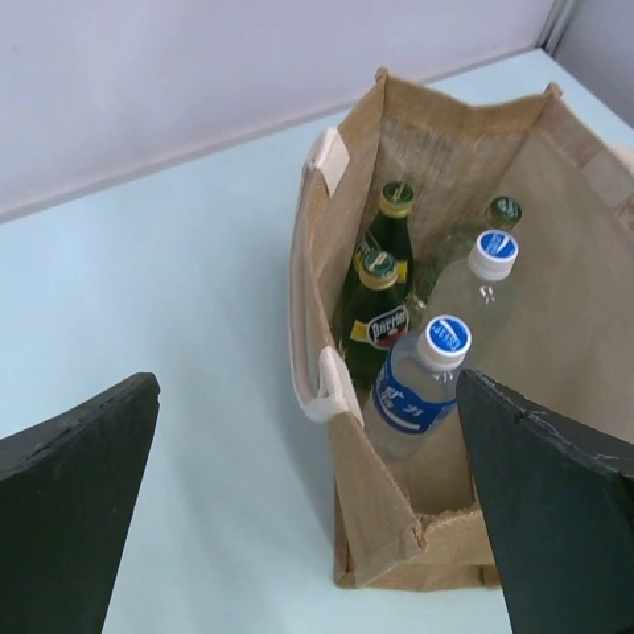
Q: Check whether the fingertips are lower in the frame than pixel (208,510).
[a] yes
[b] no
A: b
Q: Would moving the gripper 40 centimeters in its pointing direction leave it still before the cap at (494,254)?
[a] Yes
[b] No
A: b
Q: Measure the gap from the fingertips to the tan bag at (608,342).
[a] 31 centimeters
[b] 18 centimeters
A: a
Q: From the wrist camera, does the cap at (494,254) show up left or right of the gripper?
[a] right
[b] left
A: a
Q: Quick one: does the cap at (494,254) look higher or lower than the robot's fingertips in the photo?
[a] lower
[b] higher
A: b
